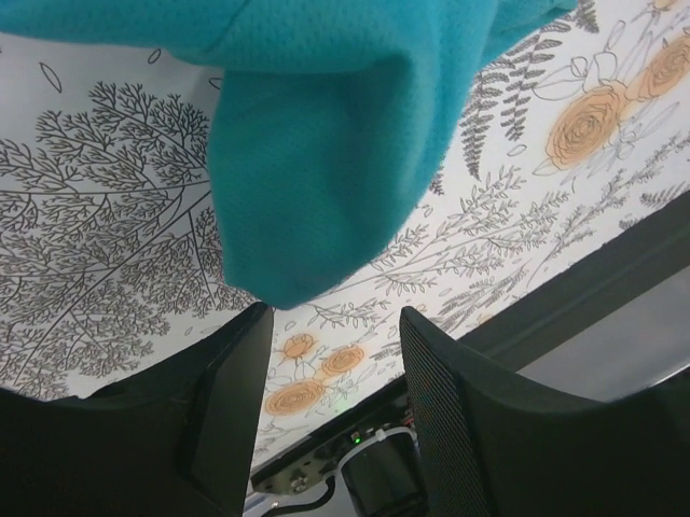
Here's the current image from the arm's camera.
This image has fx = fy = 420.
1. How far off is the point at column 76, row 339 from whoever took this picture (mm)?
168 mm
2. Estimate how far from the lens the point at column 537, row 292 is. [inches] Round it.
11 in
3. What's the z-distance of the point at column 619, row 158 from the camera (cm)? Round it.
21 cm
